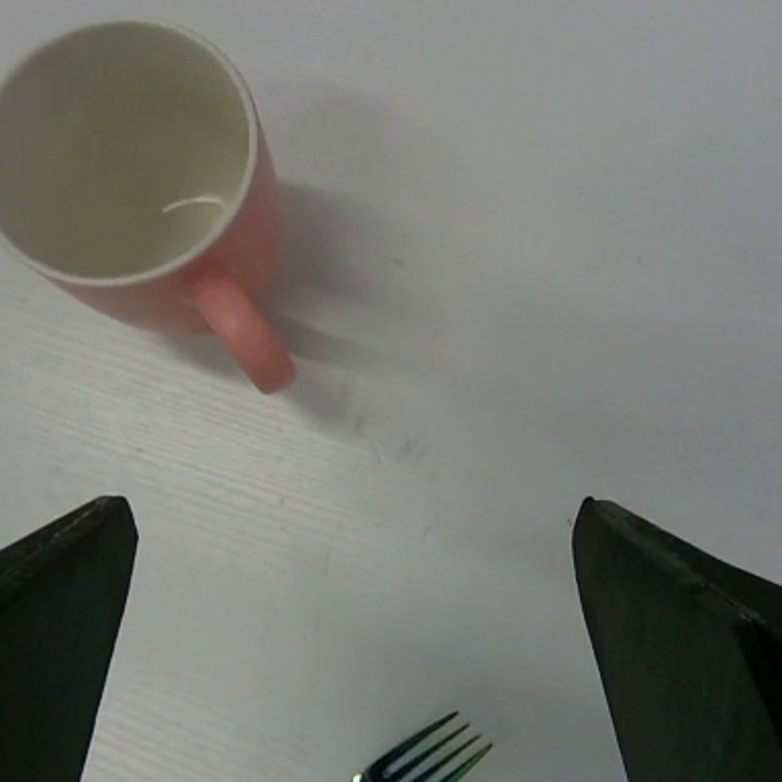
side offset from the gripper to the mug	left 7.7 centimetres
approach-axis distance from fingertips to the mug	15.7 centimetres
